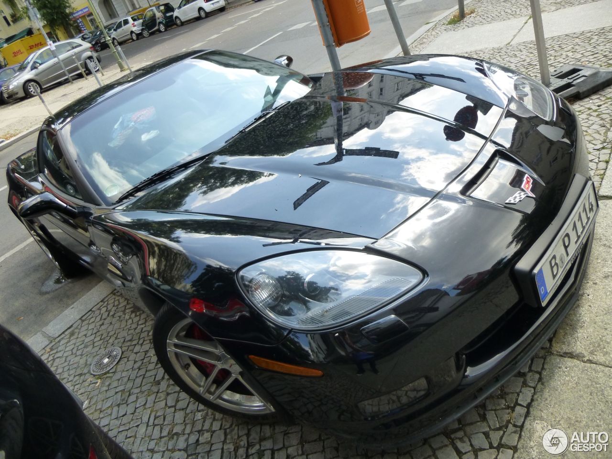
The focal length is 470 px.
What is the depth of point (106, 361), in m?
2.984
